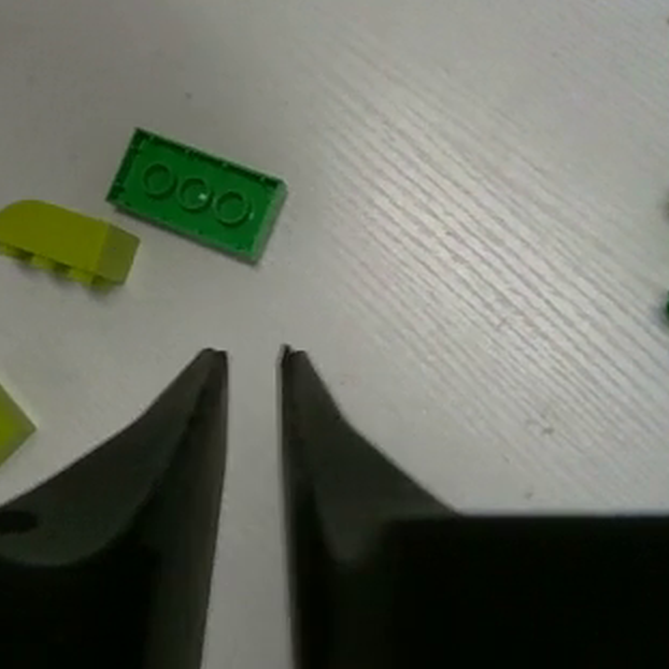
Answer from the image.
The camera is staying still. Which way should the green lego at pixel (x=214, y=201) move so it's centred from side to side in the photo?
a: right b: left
a
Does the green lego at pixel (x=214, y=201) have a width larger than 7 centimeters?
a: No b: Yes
a
